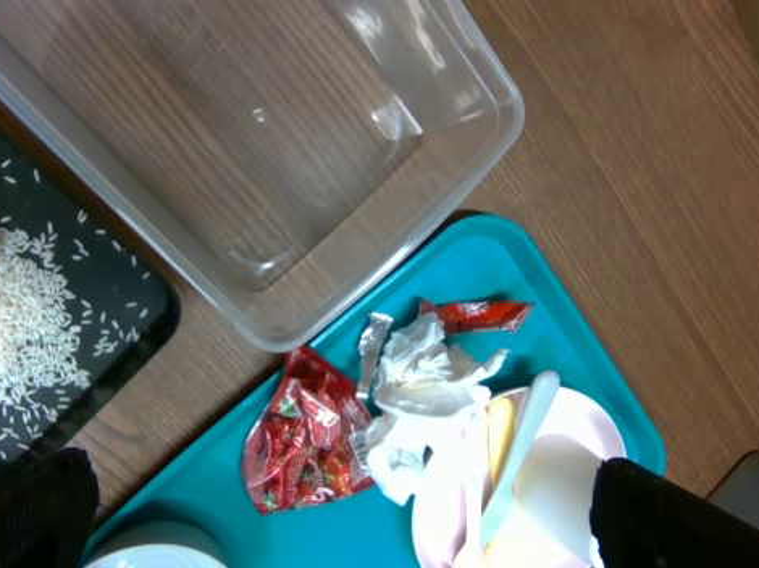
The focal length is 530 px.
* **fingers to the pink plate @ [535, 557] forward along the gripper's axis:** 0.216 m.
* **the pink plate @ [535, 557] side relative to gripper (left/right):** Right.
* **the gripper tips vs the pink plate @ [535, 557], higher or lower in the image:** Higher.
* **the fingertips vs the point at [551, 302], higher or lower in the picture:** Lower.
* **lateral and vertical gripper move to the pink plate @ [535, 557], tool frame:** 0.155 m right, 0.309 m down.
